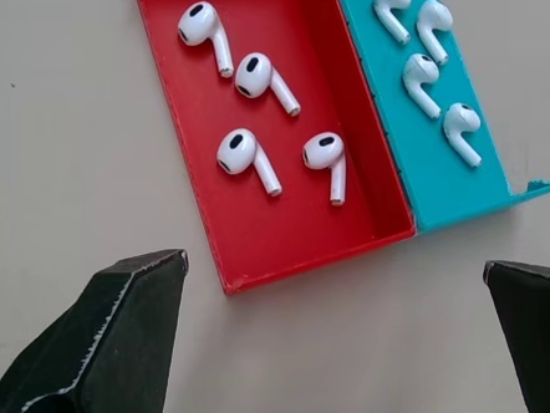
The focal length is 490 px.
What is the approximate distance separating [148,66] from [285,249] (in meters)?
0.093

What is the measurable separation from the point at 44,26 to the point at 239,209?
0.104m

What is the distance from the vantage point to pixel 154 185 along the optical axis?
0.195 metres

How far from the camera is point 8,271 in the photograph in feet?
0.579

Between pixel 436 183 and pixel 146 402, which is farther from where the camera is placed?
pixel 436 183

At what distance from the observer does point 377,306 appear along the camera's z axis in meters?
0.199

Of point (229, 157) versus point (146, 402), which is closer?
point (146, 402)

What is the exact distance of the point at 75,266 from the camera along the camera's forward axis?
0.593 feet

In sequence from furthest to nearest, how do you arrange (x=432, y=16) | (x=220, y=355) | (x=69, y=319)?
(x=432, y=16) → (x=220, y=355) → (x=69, y=319)

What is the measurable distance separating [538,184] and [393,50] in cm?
9.0

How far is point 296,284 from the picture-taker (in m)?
0.196

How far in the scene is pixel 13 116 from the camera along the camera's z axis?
19.0 centimetres

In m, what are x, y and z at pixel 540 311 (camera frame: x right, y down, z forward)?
(0.044, 0.017, 0.078)

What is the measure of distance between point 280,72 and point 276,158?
3.9cm

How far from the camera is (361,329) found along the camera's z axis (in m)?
0.195

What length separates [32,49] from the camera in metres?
0.198

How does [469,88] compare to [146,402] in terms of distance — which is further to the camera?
[469,88]

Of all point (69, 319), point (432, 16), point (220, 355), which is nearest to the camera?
point (69, 319)

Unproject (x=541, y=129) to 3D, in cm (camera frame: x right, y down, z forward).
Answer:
(13.3, -3.8, 23.8)

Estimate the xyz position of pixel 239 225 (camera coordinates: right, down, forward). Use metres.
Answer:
(-0.014, 0.008, 0.196)

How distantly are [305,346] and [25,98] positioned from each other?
14.2cm

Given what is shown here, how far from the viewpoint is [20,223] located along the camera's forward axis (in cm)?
18.1

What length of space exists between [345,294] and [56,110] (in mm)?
133
